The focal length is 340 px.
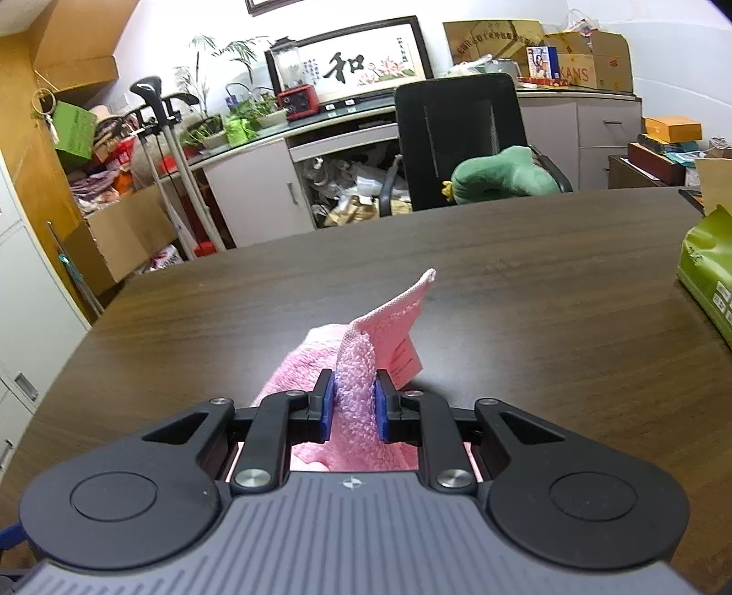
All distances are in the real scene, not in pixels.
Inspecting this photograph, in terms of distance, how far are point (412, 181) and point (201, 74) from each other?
4.438 feet

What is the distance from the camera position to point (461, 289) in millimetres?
298

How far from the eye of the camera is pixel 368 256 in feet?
1.252

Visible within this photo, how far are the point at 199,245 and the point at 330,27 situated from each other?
1390mm

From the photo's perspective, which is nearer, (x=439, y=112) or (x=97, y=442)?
(x=97, y=442)

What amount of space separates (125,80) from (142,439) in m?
2.616

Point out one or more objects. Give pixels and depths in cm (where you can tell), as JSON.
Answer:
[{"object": "pink towel", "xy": [366, 348]}, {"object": "black office chair", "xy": [458, 142], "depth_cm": 107.4}, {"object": "green bag", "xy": [709, 275]}]

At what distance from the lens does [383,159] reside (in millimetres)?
1547

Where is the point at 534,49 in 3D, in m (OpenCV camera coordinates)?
(0.853, -1.205, 1.141)

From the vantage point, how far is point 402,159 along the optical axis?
111.2 cm

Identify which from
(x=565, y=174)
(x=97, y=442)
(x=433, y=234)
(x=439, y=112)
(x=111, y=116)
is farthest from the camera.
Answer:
(x=111, y=116)

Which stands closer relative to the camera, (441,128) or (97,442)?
(97,442)

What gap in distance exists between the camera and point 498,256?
0.324 metres

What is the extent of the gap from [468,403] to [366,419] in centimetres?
11.3

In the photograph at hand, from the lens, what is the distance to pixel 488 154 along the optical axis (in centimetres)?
106.9

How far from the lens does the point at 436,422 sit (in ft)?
0.261

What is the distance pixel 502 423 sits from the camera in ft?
0.250

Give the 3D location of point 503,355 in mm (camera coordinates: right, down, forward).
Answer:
(105, 40, 229)
